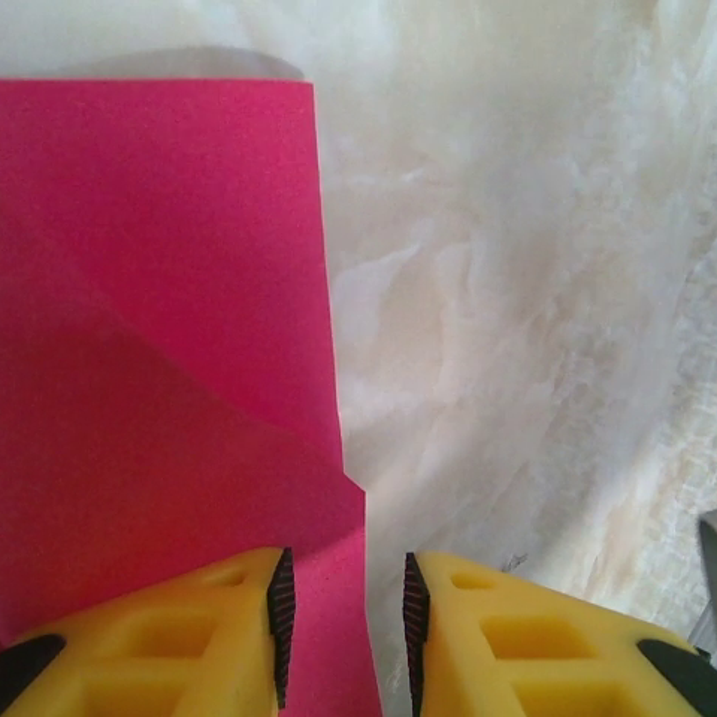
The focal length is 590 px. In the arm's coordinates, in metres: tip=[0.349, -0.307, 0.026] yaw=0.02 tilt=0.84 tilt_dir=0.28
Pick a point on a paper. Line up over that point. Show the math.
Paper: at (100, 253)
Going straight down, the gripper lands at: (316, 559)
Error right in the picture ~ -0.030 m
Error up in the picture ~ 0.052 m
Picture right, in the arm's axes = (cos(yaw), sin(yaw)) = (cos(0.02), sin(0.02)) = (1.000, 0.020)
Picture up, in the arm's axes = (-sin(yaw), cos(yaw)) = (-0.020, 1.000)
Move = error right * picture right + error up * picture up = -0.030 * (1.000, 0.020) + 0.052 * (-0.020, 1.000) = (-0.031, 0.051) m
Target = tip + move = (0.349, -0.307) + (-0.031, 0.051) = (0.318, -0.256) m
Distance to move = sqrt((-0.031)**2 + 0.051**2) = 0.060 m
Lined up before moving (within 0.02 m)? 0.060 >= 0.02, so no
